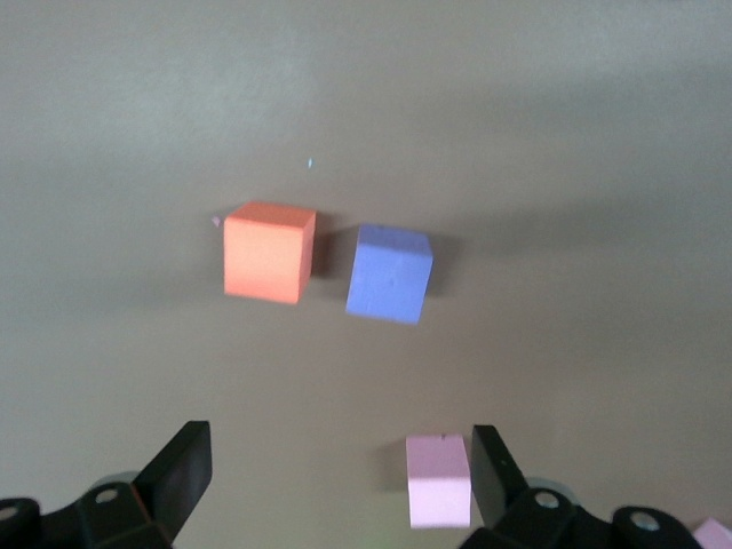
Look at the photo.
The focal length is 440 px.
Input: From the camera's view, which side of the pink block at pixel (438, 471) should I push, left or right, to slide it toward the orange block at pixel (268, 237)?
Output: Right
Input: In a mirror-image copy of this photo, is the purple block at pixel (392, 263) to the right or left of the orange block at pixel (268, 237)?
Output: Left
